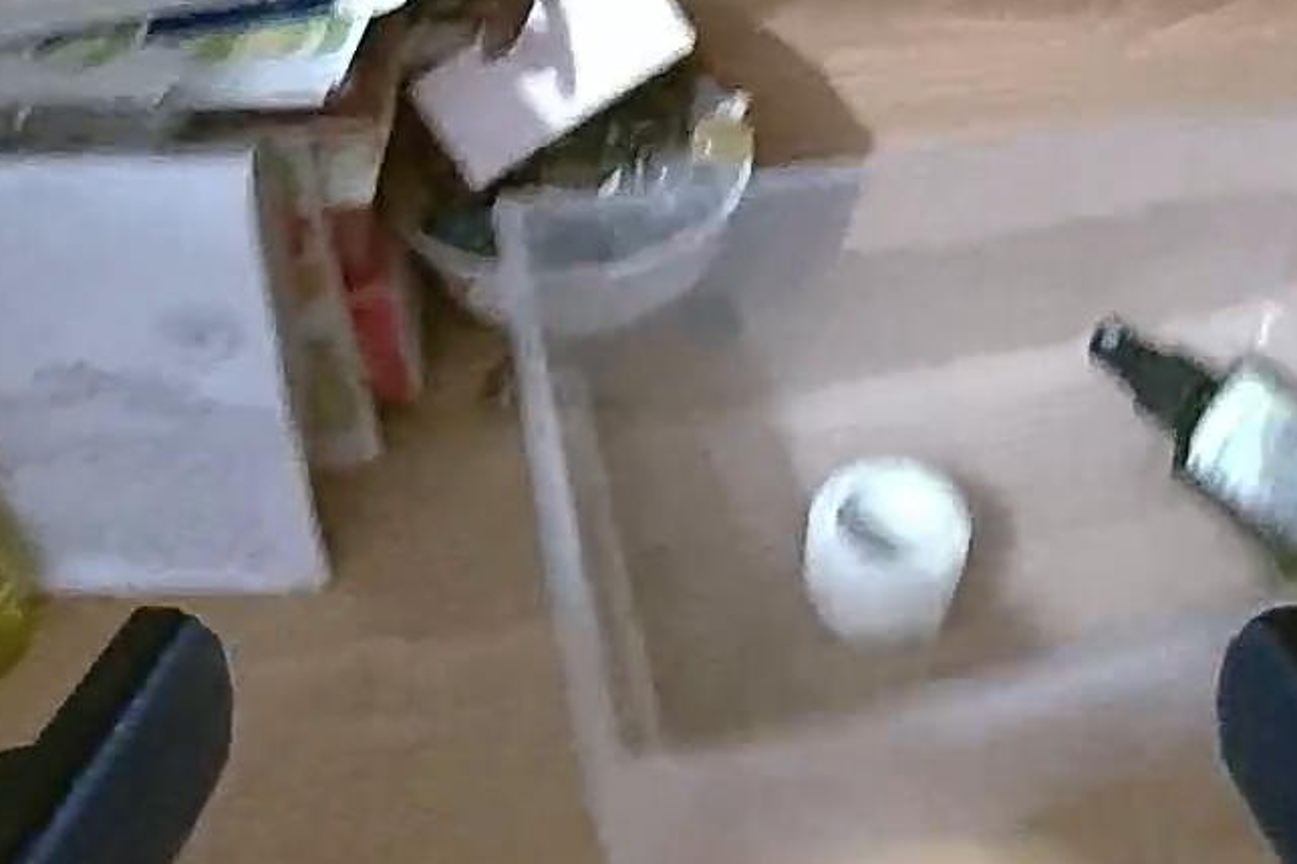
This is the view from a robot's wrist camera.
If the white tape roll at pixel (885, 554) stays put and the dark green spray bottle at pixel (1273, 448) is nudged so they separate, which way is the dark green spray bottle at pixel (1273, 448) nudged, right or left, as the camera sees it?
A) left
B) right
B
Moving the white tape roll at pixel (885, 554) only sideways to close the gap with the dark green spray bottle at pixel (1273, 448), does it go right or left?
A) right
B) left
A
